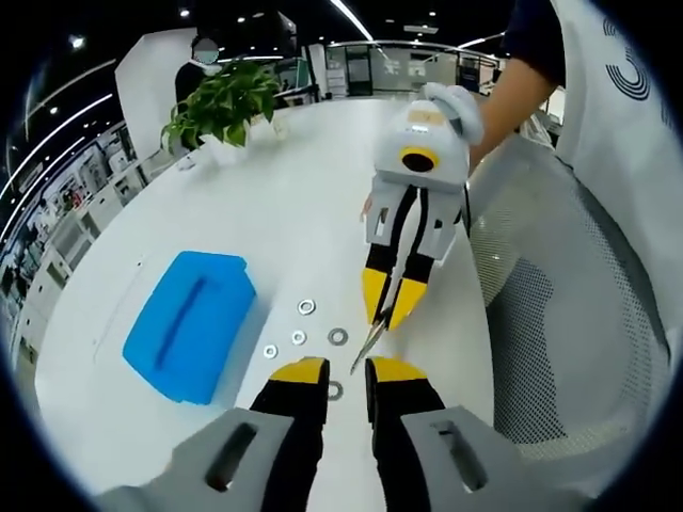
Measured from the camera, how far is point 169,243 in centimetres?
35.2

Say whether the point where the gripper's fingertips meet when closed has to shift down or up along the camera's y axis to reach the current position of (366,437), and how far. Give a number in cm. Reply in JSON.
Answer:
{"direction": "down", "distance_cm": 9.0}

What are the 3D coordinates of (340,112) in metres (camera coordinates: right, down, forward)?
(-0.022, -0.759, 1.008)

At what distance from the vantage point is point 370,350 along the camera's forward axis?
0.650 ft

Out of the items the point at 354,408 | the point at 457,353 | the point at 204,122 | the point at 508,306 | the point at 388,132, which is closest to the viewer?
the point at 388,132

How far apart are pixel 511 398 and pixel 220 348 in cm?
29.9

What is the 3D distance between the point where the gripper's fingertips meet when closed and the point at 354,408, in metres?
0.084

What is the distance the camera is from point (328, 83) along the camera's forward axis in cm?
474.6

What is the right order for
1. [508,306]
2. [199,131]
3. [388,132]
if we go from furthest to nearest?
[199,131] → [508,306] → [388,132]

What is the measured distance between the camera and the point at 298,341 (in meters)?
0.209

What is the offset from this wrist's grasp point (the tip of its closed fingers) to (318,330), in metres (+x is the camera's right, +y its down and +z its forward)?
(-0.030, 0.015, 0.102)

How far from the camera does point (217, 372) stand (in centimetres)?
18.0

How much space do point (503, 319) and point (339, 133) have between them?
2.351ft

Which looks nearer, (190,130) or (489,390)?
(489,390)

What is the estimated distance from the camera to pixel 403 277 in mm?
174

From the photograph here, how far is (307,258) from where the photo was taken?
289 millimetres

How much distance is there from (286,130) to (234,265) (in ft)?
2.239

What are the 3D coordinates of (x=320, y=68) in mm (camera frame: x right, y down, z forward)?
(-663, -5092, 4481)

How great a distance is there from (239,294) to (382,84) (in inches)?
251.36

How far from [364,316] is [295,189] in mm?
304

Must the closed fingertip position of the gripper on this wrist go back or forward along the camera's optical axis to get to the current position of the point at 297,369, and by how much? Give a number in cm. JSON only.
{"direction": "back", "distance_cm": 2.5}

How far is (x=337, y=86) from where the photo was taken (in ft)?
15.700

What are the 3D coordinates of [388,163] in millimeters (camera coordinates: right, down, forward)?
(33, -70, 156)

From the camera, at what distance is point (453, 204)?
17.1 centimetres

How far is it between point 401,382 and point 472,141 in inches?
6.55

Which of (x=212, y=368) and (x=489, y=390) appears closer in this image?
(x=489, y=390)

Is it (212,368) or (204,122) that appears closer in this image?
(212,368)
